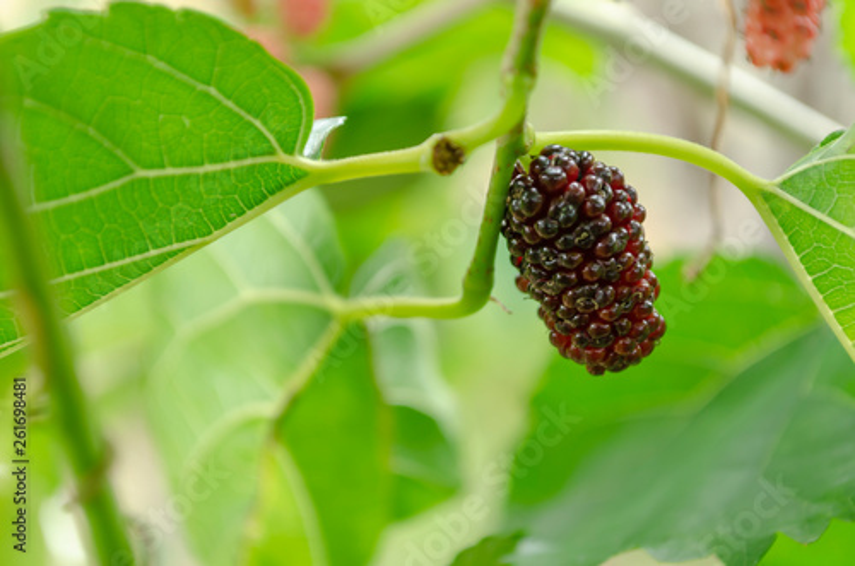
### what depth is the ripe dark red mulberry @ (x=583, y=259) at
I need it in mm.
Roughly 152 millimetres from the viewpoint.

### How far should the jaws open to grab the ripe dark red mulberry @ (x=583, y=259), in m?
0.014 metres or so.

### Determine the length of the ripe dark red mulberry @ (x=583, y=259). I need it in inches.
It measures roughly 1.0 inches.

